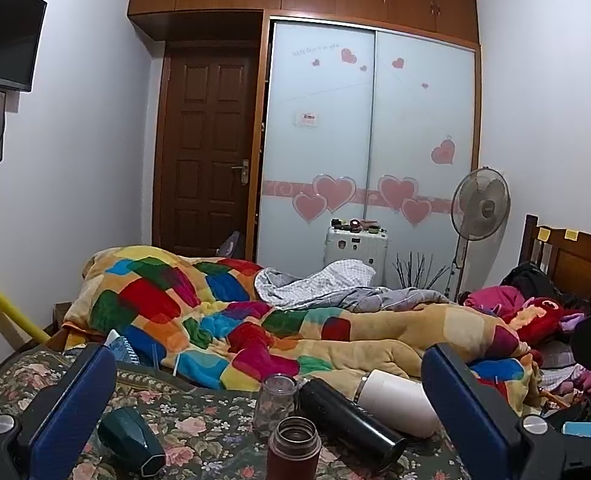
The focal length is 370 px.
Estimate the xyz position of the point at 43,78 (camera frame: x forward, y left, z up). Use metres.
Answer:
(1.378, 1.240, 0.817)

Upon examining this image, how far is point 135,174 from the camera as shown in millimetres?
2808

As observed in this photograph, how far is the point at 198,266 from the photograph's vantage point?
139.7 cm

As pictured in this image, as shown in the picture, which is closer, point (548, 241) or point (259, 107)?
point (548, 241)

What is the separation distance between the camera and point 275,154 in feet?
7.88

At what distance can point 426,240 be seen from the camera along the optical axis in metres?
2.48

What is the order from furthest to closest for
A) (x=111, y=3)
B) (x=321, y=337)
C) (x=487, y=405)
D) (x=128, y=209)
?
(x=128, y=209)
(x=111, y=3)
(x=321, y=337)
(x=487, y=405)

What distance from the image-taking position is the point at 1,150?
1.09 metres

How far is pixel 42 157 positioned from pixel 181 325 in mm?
1293

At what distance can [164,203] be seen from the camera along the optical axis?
3054 millimetres

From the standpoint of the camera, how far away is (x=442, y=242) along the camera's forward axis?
2.48m

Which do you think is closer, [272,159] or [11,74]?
[11,74]

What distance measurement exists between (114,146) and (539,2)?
2.96 metres

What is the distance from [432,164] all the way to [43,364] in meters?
2.46

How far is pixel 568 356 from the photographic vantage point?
1.01 m

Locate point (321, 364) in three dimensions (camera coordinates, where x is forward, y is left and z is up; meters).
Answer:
(0.899, -0.068, -0.317)

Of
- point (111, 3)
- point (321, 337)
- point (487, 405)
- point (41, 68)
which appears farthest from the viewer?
point (111, 3)

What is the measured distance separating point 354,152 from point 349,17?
97.9 cm

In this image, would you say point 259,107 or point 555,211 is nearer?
point 555,211

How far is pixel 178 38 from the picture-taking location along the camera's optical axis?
8.991ft

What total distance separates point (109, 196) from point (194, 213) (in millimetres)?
838

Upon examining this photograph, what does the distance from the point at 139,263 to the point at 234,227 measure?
199.9 centimetres

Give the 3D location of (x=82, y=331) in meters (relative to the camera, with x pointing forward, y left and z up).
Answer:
(0.912, 0.616, -0.268)
